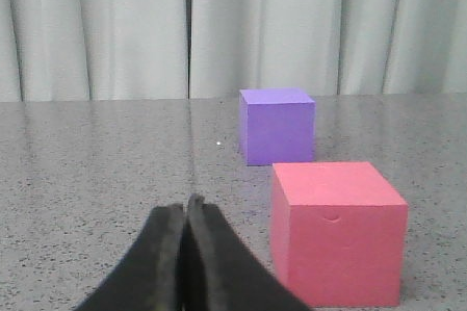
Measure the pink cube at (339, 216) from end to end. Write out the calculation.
Actual span: about 8.3 cm
Edges: (339, 162), (339, 306)
Span in pixels = 306 - 162 = 144 px
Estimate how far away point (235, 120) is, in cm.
62.6
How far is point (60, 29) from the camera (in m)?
0.699
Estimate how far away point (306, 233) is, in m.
0.265
